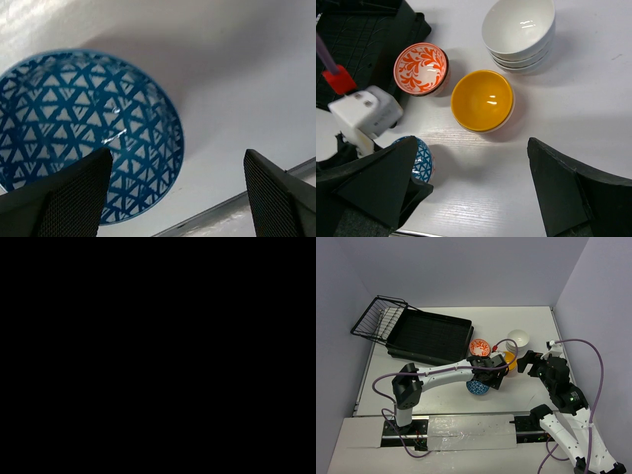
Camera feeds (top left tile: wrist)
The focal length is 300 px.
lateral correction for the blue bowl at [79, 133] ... left
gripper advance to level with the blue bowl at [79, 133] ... 0.049 m
